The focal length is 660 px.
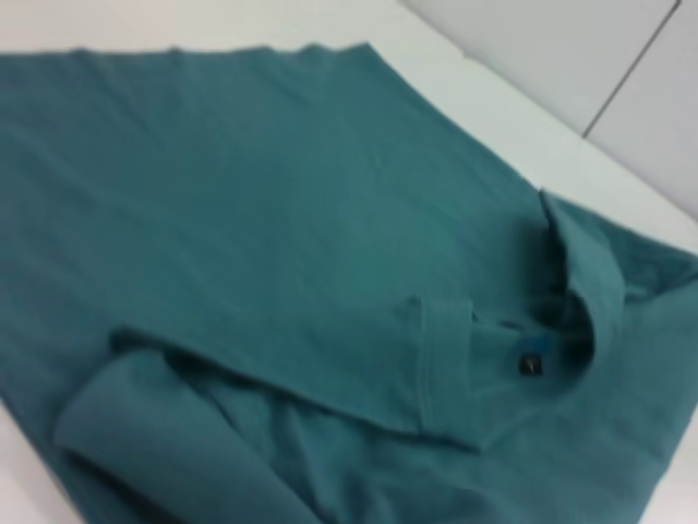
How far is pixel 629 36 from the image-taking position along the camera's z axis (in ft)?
2.652

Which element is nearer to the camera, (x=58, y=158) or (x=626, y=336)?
(x=58, y=158)

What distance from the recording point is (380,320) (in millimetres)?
372

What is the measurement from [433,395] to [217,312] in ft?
0.388

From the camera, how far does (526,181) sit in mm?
628

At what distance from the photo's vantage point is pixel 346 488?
282mm

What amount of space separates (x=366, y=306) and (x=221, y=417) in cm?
12.8

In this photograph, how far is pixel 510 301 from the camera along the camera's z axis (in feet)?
1.501

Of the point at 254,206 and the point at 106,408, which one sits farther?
the point at 254,206

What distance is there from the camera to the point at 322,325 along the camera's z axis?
1.149 feet

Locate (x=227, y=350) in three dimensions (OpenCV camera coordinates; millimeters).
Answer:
(-53, 39, 307)

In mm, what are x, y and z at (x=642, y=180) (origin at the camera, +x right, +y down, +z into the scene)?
(376, -107, 837)

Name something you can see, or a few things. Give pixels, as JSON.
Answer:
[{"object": "collar band", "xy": [442, 372]}]

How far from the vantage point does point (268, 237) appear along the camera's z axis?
0.391 metres

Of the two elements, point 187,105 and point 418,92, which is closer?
point 187,105

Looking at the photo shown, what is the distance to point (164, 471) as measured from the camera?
249 mm

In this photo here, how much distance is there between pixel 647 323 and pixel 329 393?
10.11 inches

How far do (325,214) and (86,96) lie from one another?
0.540 feet
